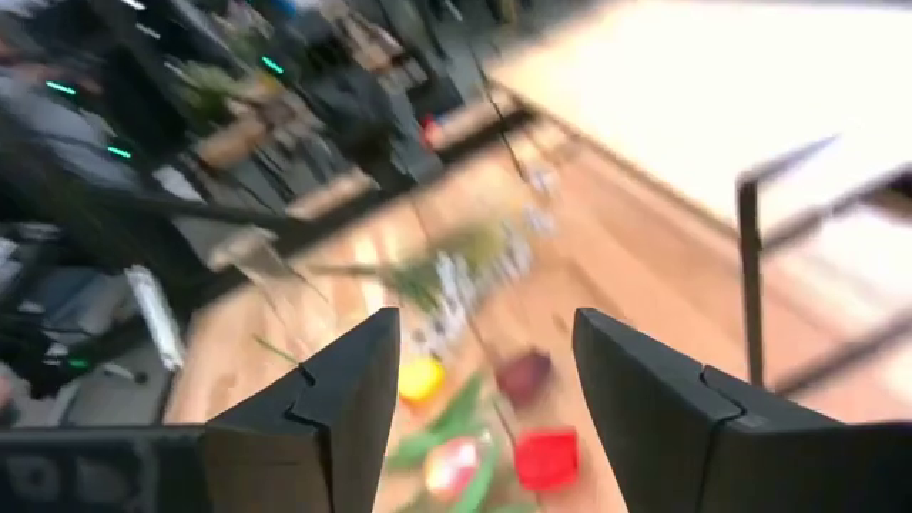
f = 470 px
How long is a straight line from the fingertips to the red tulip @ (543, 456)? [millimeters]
roughly 228 millimeters

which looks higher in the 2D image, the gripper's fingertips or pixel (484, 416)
the gripper's fingertips

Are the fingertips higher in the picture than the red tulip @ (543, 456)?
yes

